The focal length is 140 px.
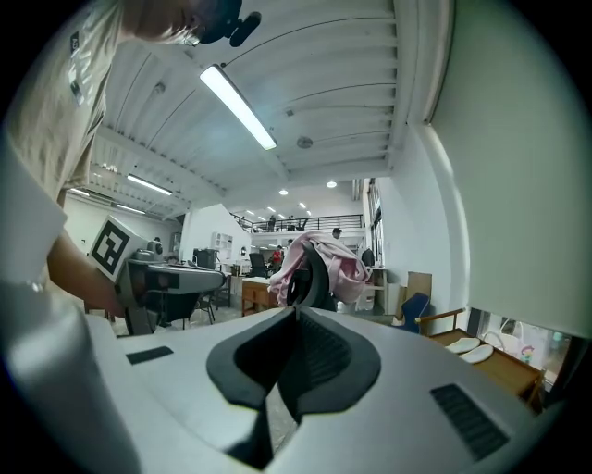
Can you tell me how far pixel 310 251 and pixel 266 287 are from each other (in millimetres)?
2215

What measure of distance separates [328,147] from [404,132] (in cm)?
114.9

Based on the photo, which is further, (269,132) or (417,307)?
(269,132)

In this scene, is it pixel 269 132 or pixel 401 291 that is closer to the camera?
pixel 269 132

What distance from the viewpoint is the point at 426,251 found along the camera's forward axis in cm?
119.1

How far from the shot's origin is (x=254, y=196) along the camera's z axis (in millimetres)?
3197

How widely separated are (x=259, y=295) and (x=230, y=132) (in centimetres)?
269.1

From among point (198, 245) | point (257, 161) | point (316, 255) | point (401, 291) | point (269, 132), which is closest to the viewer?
point (316, 255)

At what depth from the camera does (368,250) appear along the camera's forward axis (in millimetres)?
5335

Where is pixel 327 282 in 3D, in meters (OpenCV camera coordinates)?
(0.055, 0.083, 0.244)

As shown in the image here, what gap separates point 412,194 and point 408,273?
1098mm

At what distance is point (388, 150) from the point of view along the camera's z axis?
1762mm

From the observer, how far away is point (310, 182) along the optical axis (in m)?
2.622

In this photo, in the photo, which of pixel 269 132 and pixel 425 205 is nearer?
pixel 425 205

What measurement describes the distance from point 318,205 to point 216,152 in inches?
163.04

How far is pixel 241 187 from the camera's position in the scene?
127.76 inches

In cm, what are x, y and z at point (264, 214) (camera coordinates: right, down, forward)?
(-124.5, -84.8, 503.5)

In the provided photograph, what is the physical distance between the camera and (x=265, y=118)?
1.509m

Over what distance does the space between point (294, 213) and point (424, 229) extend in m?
4.349

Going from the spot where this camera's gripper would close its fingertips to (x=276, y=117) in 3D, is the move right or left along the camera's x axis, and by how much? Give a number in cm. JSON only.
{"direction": "left", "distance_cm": 27.8}

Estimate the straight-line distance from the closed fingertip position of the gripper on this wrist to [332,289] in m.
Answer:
0.265

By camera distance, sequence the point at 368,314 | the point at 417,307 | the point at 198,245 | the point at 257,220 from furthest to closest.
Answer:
the point at 257,220, the point at 198,245, the point at 368,314, the point at 417,307

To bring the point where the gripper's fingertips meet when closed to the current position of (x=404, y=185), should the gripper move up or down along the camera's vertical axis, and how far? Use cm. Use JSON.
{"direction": "up", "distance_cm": 80.0}

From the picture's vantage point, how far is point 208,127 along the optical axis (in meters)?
1.519

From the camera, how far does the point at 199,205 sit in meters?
3.811

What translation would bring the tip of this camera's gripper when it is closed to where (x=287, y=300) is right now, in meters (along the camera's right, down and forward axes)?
(-0.024, 0.135, 0.287)

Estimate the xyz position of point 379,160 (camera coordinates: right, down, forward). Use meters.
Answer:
(1.479, -1.386, 2.128)
